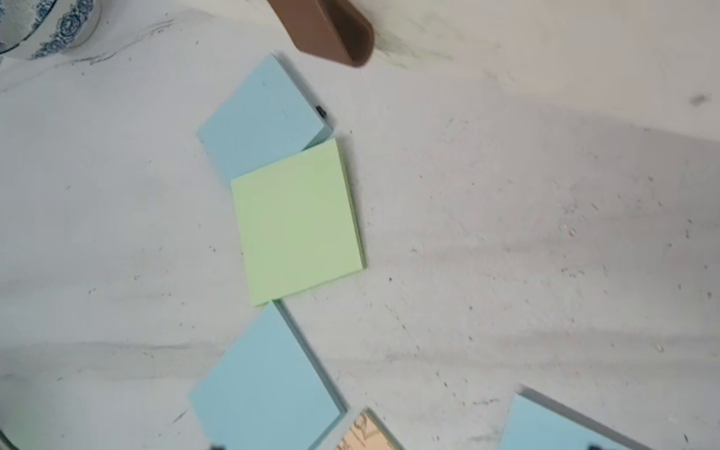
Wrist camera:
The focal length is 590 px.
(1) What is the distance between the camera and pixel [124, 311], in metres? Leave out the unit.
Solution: 0.425
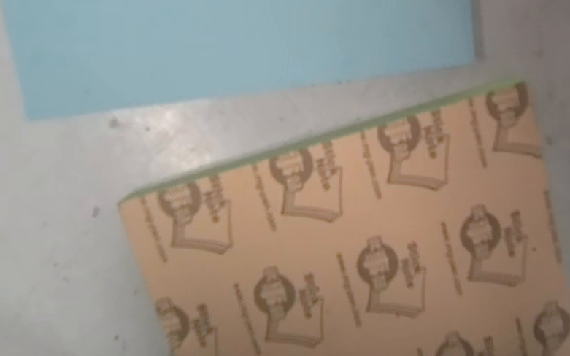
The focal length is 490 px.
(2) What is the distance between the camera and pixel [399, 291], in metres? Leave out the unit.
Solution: 0.092
